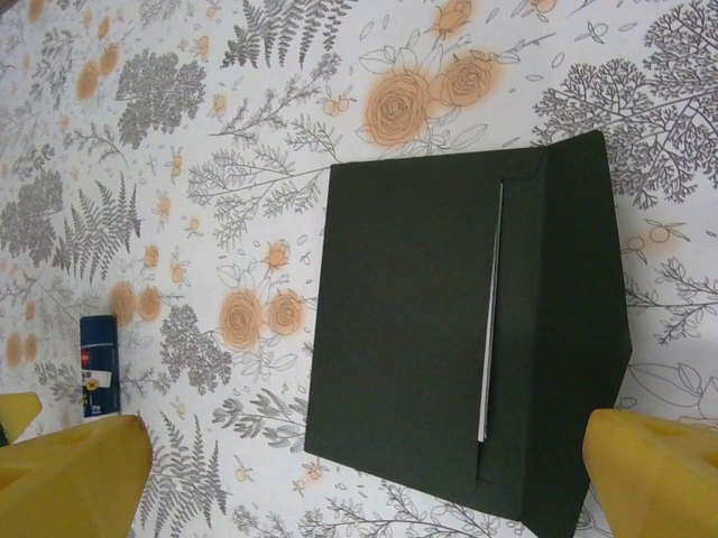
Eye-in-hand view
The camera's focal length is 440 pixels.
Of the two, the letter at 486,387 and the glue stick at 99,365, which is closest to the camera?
The letter
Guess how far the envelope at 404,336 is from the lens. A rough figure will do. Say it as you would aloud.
Nine inches
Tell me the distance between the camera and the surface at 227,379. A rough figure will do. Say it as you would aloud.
Twelve inches
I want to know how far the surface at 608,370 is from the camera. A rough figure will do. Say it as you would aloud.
Six inches
